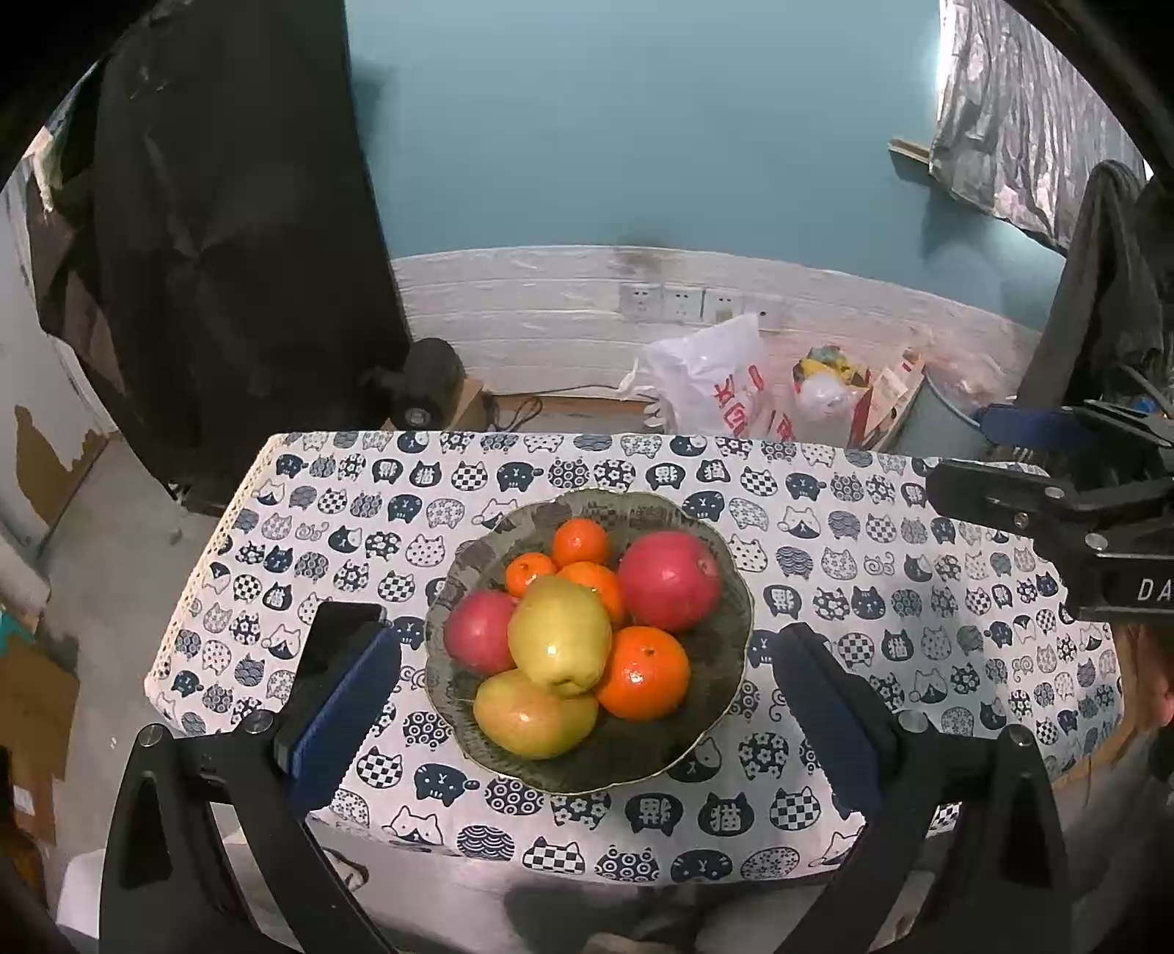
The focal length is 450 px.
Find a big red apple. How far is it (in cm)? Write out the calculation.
Pixel: (670, 581)
Endpoints: (654, 532), (687, 629)
Apparent size = sqrt((687 - 654)^2 + (629 - 532)^2) = 102 px
Real size: about 7.3 cm
Distance from the camera = focal length * real size / apparent size = 450 * 7.3 / 102 = 32.2 cm
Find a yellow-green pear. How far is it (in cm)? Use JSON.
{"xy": [560, 635], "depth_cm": 24.8}
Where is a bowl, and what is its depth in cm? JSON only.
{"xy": [723, 652], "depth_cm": 31.5}
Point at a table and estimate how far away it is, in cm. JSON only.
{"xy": [843, 505], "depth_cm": 42.2}
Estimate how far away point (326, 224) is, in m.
0.60
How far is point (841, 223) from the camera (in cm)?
65.3
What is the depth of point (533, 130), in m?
0.61
